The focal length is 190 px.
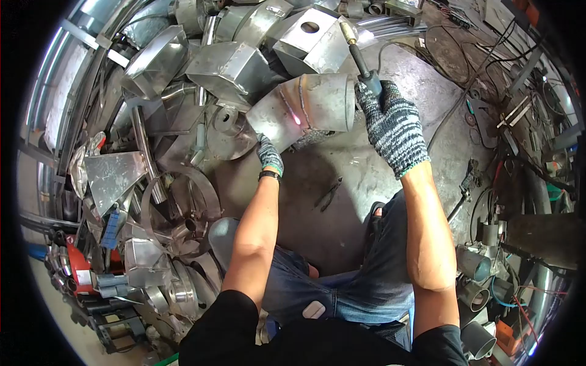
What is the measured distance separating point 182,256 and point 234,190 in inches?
23.77

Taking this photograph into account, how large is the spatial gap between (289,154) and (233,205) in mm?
410

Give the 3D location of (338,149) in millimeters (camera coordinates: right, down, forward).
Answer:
(156, -132, 838)

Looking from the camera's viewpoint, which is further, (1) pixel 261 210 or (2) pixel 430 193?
(1) pixel 261 210

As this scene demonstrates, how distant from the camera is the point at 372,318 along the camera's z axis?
14.14 inches

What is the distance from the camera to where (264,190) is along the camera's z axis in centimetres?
48.3

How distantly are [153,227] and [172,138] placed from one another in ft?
2.534

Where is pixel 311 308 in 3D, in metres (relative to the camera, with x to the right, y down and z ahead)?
(0.019, 0.341, 0.405)

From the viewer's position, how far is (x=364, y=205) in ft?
2.564

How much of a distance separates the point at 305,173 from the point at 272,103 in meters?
0.371

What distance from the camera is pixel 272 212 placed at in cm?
45.8

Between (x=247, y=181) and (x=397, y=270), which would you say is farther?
(x=247, y=181)

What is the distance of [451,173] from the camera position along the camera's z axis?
680 millimetres

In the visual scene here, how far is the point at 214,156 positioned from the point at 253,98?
0.417 metres

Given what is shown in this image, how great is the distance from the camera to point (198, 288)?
83.9cm

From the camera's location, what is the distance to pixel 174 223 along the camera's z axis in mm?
1029

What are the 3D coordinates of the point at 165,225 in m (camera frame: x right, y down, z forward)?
(-0.991, 0.342, 1.033)

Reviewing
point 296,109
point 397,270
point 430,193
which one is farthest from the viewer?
point 296,109

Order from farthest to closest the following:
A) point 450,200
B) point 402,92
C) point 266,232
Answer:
point 402,92, point 450,200, point 266,232

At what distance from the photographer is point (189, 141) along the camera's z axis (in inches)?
36.15

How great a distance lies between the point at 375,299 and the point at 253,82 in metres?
0.915

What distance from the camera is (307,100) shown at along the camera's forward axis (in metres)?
0.555

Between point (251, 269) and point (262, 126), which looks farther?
point (262, 126)
